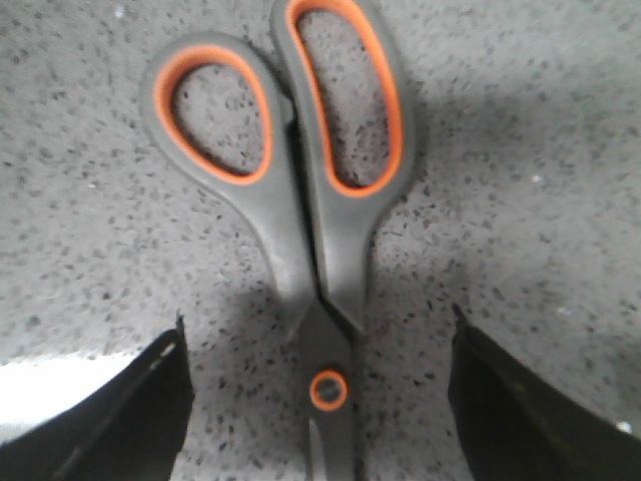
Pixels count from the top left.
How much more distant from the viewpoint is point (534, 158) than point (480, 430)? Tell me briefly. Answer: Around 6.3 cm deeper.
How far off is point (335, 246) from whoever took this picture? Tell me briefly. Answer: Close to 14.6 cm.
distance from camera to point (518, 184)? Tell me briefly. Answer: Maybe 16.2 cm.
how far away is point (521, 108) from the camera in this shot
Tell me briefly. Answer: I'd say 16.5 cm.
Quick one: depth of point (433, 457)? Tell me briefly. Answer: 15.2 cm from the camera.
What distance separates point (145, 448) from the camera? Tell me briefly. Answer: 9.2 cm or so.
In the actual world, point (335, 246) is how far from point (518, 184)? Tell me briefly. Answer: About 6.6 cm, straight-line.
Any idea how far point (521, 108) is from point (433, 457)? Tell me briefly. Answer: approx 11.6 cm
